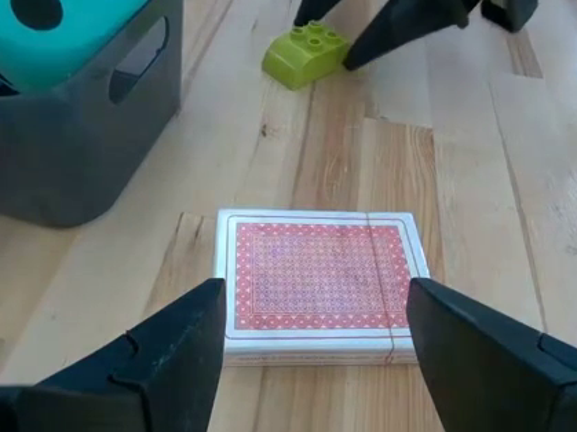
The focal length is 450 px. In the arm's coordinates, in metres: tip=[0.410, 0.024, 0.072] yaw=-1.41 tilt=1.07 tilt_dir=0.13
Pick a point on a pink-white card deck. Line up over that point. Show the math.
Pink-white card deck: pixel (318, 267)
Where the gripper would land: (298, 410)
Gap right in the image ≈ 0.007 m
Gap up in the image ≈ 0.051 m
Image right, in the arm's axes = (cos(yaw), sin(yaw)) = (cos(-1.41), sin(-1.41)) = (0.160, -0.987)
Image up, in the arm's axes = (-sin(yaw), cos(yaw)) = (0.987, 0.160)
Move = gap right × image right + gap up × image up = 0.007 × (0.160, -0.987) + 0.051 × (0.987, 0.160) = (0.051, 0.001) m
New position = tip + move = (0.410, 0.024) + (0.051, 0.001) = (0.461, 0.025) m
Length of the move = √(0.051² + 0.001²) = 0.051 m
Already lined up (within 0.02 m)? 0.051 ≥ 0.02, so no
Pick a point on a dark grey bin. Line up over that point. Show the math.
Dark grey bin: pixel (30, 156)
Where the gripper would land: (298, 410)
Gap right in the image ≈ -0.105 m
Gap up in the image ≈ 0.071 m
Image right, in the arm's axes = (cos(yaw), sin(yaw)) = (cos(-1.41), sin(-1.41)) = (0.160, -0.987)
Image up, in the arm's axes = (-sin(yaw), cos(yaw)) = (0.987, 0.160)
Move = gap right × image right + gap up × image up = -0.105 × (0.160, -0.987) + 0.071 × (0.987, 0.160) = (0.053, 0.115) m
New position = tip + move = (0.410, 0.024) + (0.053, 0.115) = (0.463, 0.139) m
Length of the move = √(0.053² + 0.115²) = 0.127 m
Already lined up (within 0.02 m)? 0.127 ≥ 0.02, so no
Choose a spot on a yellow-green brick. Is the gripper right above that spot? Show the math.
Yellow-green brick: pixel (306, 52)
Where the gripper would land: (298, 410)
Gap right in the image ≈ 0.006 m
Gap up in the image ≈ 0.212 m
Image right, in the arm's axes = (cos(yaw), sin(yaw)) = (cos(-1.41), sin(-1.41)) = (0.160, -0.987)
Image up, in the arm's axes = (-sin(yaw), cos(yaw)) = (0.987, 0.160)
Move = gap right × image right + gap up × image up = 0.006 × (0.160, -0.987) + 0.212 × (0.987, 0.160) = (0.210, 0.028) m
New position = tip + move = (0.410, 0.024) + (0.210, 0.028) = (0.620, 0.052) m
Length of the move = √(0.210² + 0.028²) = 0.212 m
Lined up (within 0.02 m)? 0.212 ≥ 0.02, so no
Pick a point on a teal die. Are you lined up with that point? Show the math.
Teal die: pixel (30, 19)
Where the gripper would land: (298, 410)
Gap right in the image ≈ -0.102 m
Gap up in the image ≈ 0.100 m
Image right, in the arm's axes = (cos(yaw), sin(yaw)) = (cos(-1.41), sin(-1.41)) = (0.160, -0.987)
Image up, in the arm's axes = (-sin(yaw), cos(yaw)) = (0.987, 0.160)
Move = gap right × image right + gap up × image up = -0.102 × (0.160, -0.987) + 0.100 × (0.987, 0.160) = (0.082, 0.117) m
New position = tip + move = (0.410, 0.024) + (0.082, 0.117) = (0.492, 0.141) m
Length of the move = √(0.082² + 0.117²) = 0.143 m
Lined up (within 0.02 m)? 0.143 ≥ 0.02, so no
